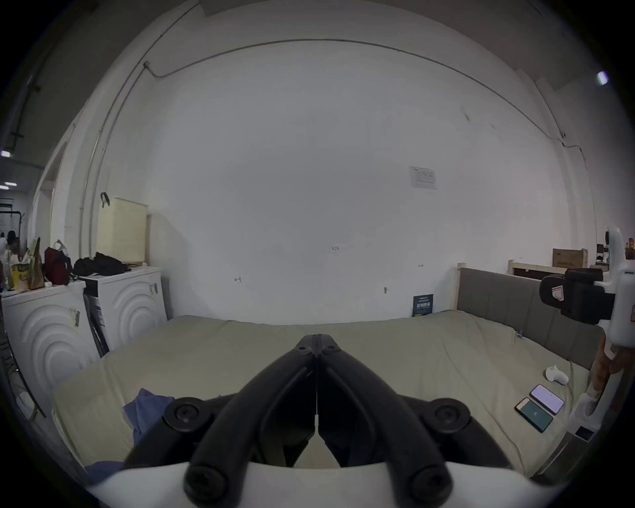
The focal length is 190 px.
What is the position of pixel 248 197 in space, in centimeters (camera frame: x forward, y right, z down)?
(114.7, -45.3, -37.6)

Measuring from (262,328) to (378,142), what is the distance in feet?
4.741

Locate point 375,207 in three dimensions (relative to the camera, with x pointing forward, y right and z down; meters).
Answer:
(1.159, 0.377, -0.304)

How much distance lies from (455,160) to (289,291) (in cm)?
165.4

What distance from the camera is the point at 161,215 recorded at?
1.143 m

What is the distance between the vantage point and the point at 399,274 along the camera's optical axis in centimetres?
118.2

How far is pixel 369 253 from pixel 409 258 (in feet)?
0.961

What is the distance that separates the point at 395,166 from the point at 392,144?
0.587ft

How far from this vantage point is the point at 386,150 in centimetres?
113.9

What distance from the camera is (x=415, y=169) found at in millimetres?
1147

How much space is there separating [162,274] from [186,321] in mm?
524

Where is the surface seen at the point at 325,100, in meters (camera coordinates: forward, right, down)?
(1.113, 0.060, -1.172)

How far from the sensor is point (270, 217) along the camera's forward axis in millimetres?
1155

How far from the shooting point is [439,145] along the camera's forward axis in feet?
3.730

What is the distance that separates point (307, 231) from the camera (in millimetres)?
1162

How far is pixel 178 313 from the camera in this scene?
118.3cm

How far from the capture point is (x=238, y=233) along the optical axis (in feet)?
3.800

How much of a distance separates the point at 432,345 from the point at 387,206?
2.854 ft
